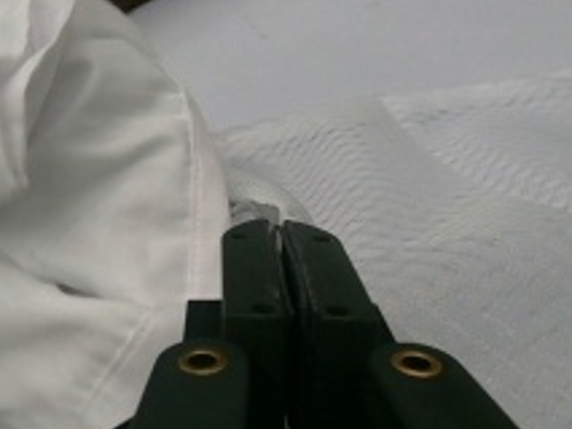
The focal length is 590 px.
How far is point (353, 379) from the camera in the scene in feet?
0.26

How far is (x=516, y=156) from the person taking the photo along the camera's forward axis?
25.1 centimetres

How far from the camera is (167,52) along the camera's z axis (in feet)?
1.12

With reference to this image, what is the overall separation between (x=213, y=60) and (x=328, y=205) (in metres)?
0.14

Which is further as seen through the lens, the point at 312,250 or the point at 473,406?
the point at 312,250

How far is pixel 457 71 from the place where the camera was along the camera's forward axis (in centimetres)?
30.4

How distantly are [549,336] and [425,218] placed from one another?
6.0 cm

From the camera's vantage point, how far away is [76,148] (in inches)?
5.40

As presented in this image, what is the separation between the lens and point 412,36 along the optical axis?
1.091 feet

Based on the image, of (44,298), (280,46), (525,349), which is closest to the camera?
(44,298)

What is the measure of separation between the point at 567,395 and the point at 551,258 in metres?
0.05

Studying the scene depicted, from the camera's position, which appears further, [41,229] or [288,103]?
[288,103]

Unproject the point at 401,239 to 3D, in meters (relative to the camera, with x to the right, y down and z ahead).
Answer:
(0.041, 0.010, 0.219)

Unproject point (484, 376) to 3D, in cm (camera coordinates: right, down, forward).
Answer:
(5.9, 4.9, 17.9)

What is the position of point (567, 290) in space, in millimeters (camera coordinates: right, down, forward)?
(91, 25, 200)

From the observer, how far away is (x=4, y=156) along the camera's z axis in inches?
4.29

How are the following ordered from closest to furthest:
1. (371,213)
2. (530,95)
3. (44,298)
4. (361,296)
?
(361,296), (44,298), (371,213), (530,95)

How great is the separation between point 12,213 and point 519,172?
0.19 m

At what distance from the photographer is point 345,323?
7.8cm

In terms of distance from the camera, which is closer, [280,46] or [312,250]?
[312,250]

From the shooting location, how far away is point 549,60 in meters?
0.31

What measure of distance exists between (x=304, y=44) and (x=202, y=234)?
0.720 ft

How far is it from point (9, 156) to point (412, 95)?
215mm
